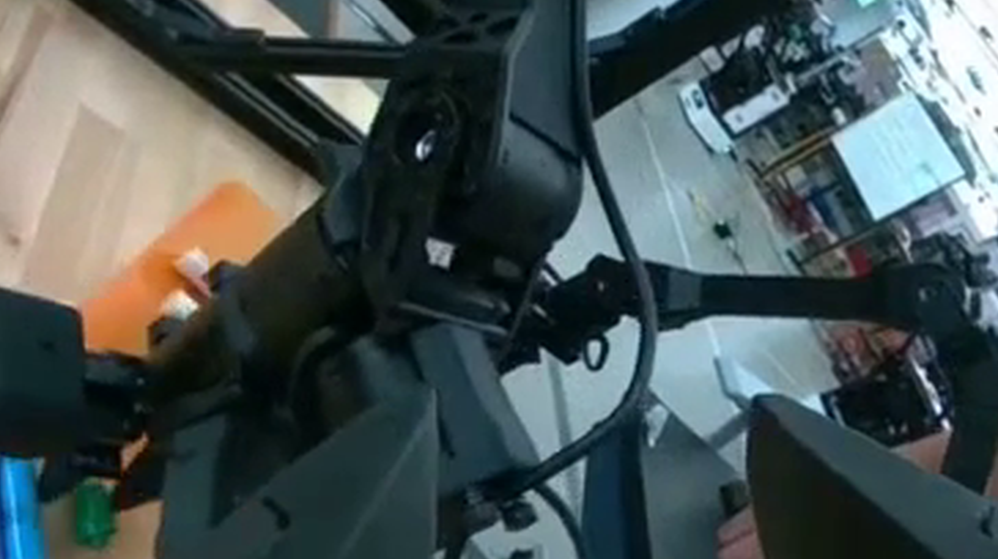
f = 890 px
Query: How far forward must the end effector still travel before its fingertips come level with the green marker?
(1) 25.9 centimetres
(2) 46.8 centimetres
Result: (1)
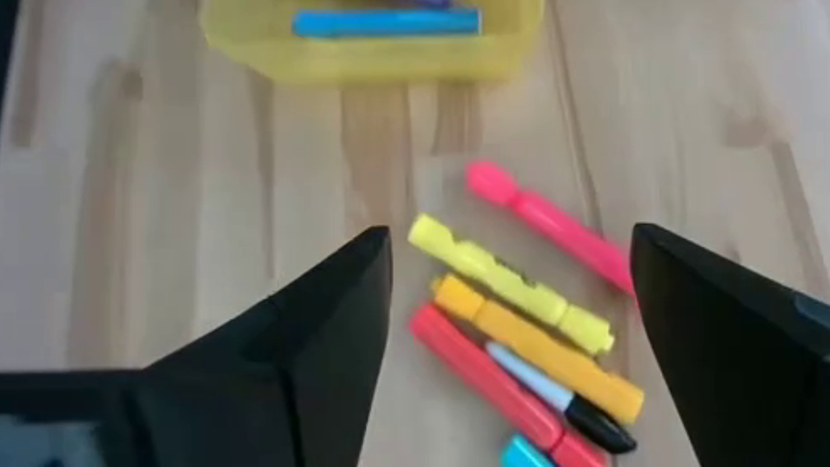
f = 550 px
Query: How far forward must the end effector still travel before its fingertips come level with the blue marker at pixel <378, 22>?
(1) 24.9 centimetres
(2) 11.6 centimetres
Result: (1)
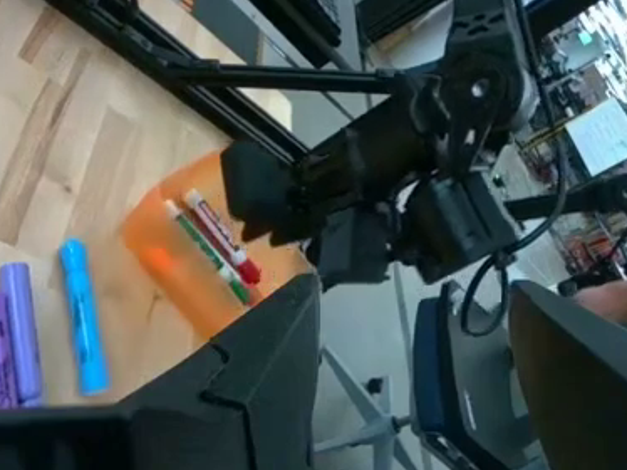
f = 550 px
Query: How far forward must the end effector still travel before its fingertips come level with the orange bin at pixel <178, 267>?
(1) 34.5 centimetres
(2) 165.4 centimetres
(3) 75.5 centimetres
(4) 362.1 centimetres
Result: (1)
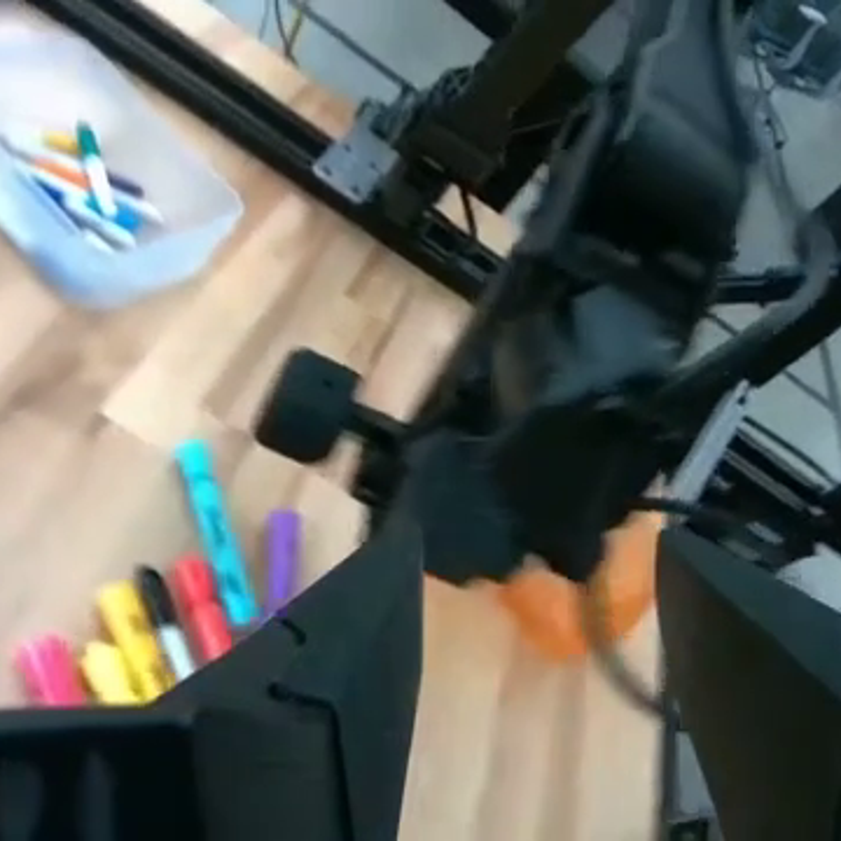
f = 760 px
Query: How far forward must the end effector still travel before its fingertips come level with the red marker at pixel <45, 657>?
(1) 19.9 centimetres
(2) 9.1 centimetres
Result: (1)
